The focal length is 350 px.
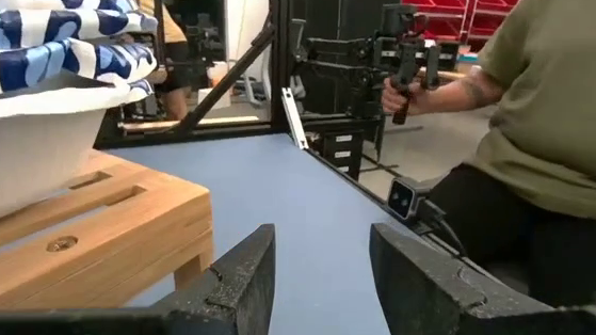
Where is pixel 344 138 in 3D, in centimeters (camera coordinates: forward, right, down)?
(100.3, 13.5, -8.4)

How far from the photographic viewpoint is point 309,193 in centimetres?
55.2

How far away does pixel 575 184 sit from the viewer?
0.533 m

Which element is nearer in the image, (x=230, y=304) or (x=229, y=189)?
(x=230, y=304)

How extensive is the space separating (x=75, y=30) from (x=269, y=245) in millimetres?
90

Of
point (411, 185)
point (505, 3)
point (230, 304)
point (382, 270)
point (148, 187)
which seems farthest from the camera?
point (505, 3)

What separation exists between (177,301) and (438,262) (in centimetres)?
5.5

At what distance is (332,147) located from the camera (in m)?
0.991

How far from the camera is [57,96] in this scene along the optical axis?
9.8 centimetres

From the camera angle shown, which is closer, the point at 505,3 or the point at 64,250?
the point at 64,250

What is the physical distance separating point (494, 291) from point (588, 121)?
1.906 ft

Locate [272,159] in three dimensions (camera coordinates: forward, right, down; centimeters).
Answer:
(69.6, -5.2, -1.6)

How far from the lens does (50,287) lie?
0.103 m

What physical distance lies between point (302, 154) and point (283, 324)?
18.47 inches

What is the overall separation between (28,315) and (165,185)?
0.135 m

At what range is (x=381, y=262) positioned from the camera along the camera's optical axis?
9.4cm

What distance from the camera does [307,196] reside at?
21.20 inches

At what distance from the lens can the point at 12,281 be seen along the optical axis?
97 mm

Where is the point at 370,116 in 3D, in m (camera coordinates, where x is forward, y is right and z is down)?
(1.011, 0.210, -0.146)

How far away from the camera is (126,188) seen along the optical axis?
0.159 m

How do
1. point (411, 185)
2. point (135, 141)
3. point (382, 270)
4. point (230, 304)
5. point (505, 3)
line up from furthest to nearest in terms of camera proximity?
point (505, 3) → point (135, 141) → point (411, 185) → point (382, 270) → point (230, 304)

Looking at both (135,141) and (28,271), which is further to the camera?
(135,141)

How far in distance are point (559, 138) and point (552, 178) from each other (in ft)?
0.223
